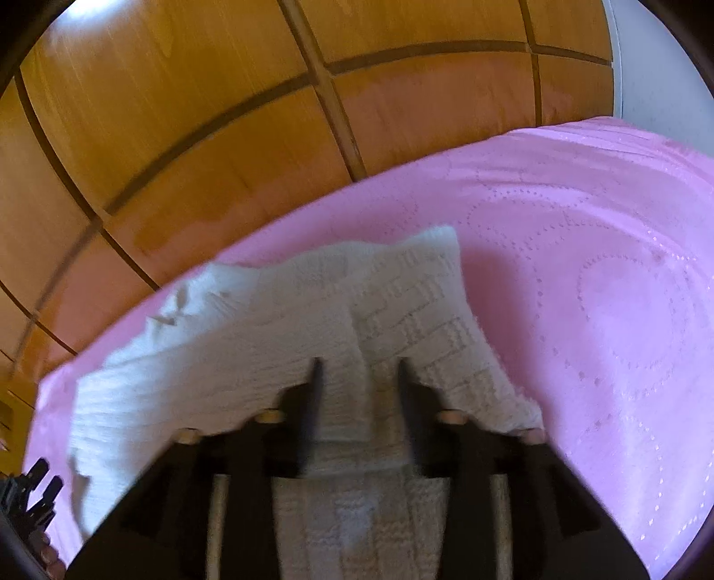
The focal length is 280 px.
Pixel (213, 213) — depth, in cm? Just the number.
34.7
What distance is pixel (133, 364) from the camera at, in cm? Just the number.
22.5
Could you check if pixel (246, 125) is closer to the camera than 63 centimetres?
yes
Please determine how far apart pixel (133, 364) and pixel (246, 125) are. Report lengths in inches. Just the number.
12.5
